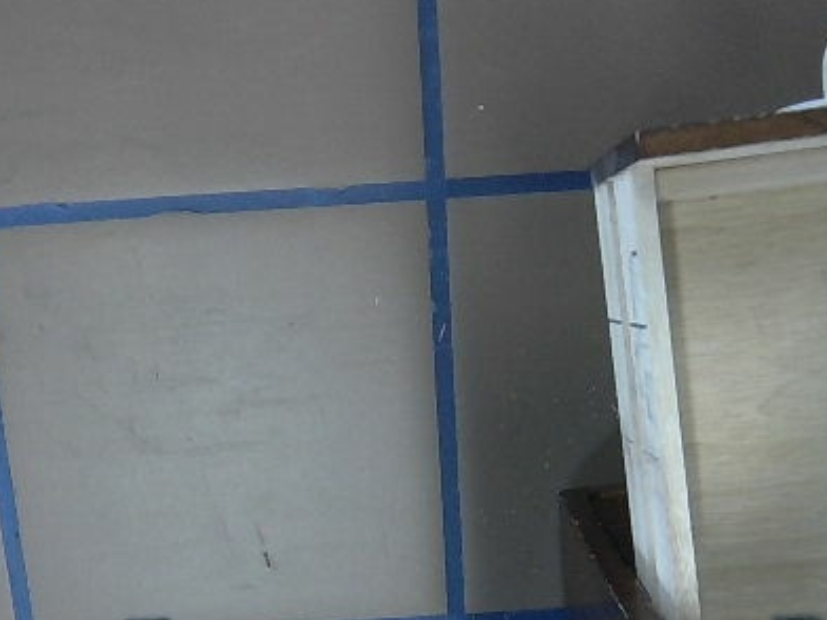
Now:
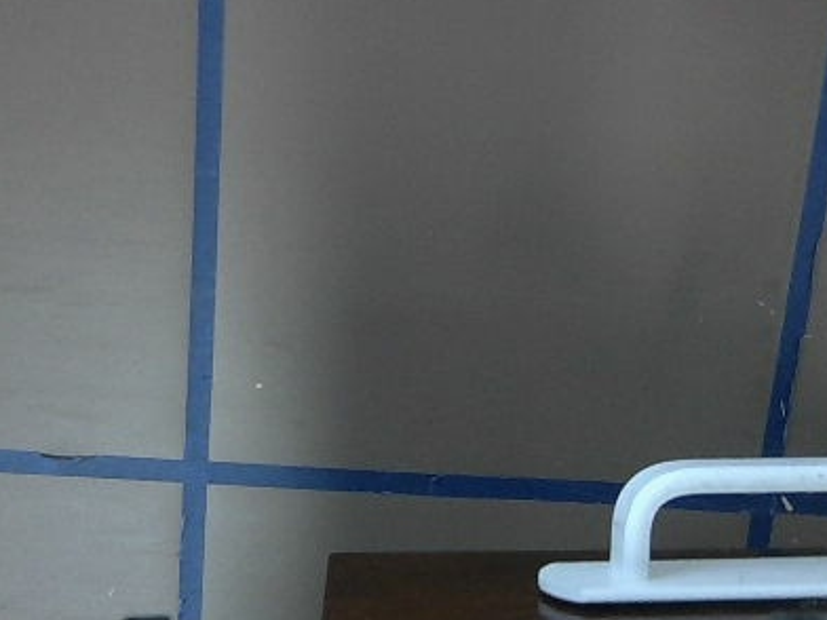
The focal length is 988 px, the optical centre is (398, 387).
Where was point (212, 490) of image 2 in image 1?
[449, 203]
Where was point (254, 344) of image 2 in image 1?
[474, 73]
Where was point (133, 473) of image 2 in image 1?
[387, 196]
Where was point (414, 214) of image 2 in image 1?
out of view
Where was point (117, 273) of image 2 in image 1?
[359, 27]
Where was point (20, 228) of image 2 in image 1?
[280, 0]
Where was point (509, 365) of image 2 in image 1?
[683, 64]
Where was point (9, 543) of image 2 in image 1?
[292, 268]
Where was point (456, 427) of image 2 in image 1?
[645, 122]
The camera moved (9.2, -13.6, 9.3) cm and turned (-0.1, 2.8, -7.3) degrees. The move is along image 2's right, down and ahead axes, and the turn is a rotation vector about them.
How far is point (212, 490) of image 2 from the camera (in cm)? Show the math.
Same point in image 1: (449, 203)
Lens distortion: small
Corrected for the turn = (449, 203) rotated by (0.1, -2.8, 7.3) degrees = (424, 206)
Parallax in y = 206 - 490 = -284 px
Pixels from centre = 206 - 387 = -181 px
Depth = (focal length × move down - pixels from centre × move ahead) / parallax = (988 × (-13.6) - (-181) × 9.3) / (-284) = (-13436.8 - (-1683.3)) / (-284) = -11753.5 / (-284) = 41.4 cm
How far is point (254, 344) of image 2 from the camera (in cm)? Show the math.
Same point in image 1: (474, 73)
Lens distortion: small
Corrected for the turn = (474, 73) rotated by (0.1, -2.8, 7.3) degrees = (465, 81)
Parallax in y = 81 - 344 = -263 px
Pixels from centre = 81 - 387 = -306 px
Depth = (focal length × move down - pixels from centre × move ahead) / parallax = (988 × (-13.6) - (-306) × 9.3) / (-263) = (-13436.8 - (-2845.8)) / (-263) = -10591 / (-263) = 40.3 cm
